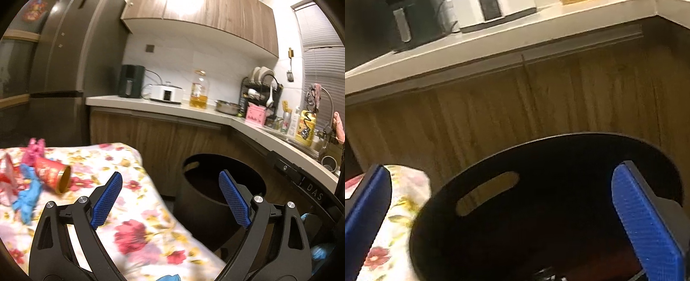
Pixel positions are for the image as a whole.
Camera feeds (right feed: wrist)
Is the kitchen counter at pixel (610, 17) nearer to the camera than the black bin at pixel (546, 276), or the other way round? The black bin.
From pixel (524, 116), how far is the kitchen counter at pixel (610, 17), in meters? 0.329m.
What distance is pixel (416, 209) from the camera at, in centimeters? 48.3cm.
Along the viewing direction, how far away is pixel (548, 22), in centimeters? 72.4cm.
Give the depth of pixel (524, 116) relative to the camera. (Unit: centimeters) 85.7cm.
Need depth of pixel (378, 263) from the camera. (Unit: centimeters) 35.8cm.
